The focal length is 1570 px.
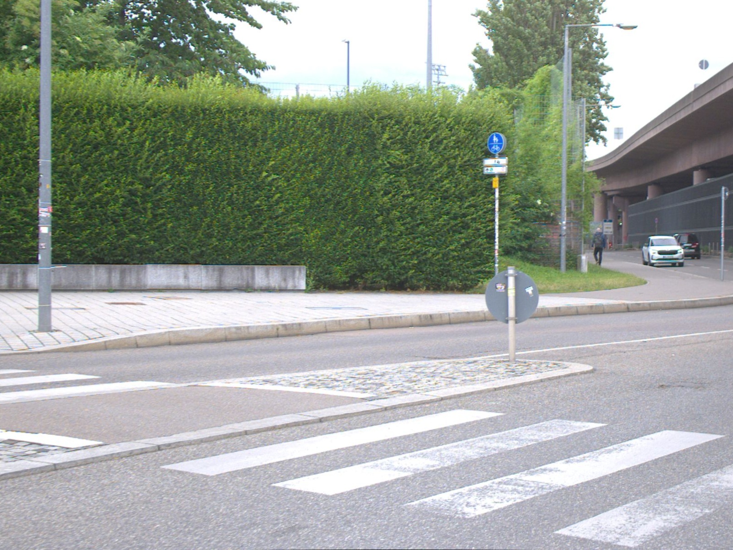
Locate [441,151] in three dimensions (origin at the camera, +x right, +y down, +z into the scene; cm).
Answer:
(150, -246, 3131)

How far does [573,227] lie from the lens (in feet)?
174

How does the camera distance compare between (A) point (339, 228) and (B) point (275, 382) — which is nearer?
(B) point (275, 382)

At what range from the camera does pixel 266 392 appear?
1392 centimetres

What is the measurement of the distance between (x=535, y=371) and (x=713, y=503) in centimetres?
753

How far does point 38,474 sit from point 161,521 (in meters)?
1.68

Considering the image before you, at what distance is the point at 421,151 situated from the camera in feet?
102

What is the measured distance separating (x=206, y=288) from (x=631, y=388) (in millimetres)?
15345

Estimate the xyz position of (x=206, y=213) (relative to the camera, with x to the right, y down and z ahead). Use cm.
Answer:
(-303, -115, 2979)

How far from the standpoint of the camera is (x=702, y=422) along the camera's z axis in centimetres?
1275

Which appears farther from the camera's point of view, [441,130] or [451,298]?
[441,130]

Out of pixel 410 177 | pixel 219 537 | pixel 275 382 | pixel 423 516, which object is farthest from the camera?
pixel 410 177

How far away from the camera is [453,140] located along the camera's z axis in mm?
31424

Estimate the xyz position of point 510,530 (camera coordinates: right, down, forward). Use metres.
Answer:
(0.74, 1.31, 8.10)

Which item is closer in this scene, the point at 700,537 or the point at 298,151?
the point at 700,537

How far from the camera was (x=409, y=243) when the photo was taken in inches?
1223

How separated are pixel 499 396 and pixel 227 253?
629 inches

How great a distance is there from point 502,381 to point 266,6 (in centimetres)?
2105

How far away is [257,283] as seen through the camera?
29853 mm

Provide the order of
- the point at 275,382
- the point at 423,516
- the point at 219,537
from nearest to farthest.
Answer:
the point at 219,537 → the point at 423,516 → the point at 275,382

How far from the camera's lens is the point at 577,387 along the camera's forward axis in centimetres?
1544

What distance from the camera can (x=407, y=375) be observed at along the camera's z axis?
15.9 metres

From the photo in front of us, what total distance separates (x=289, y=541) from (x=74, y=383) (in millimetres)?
7775
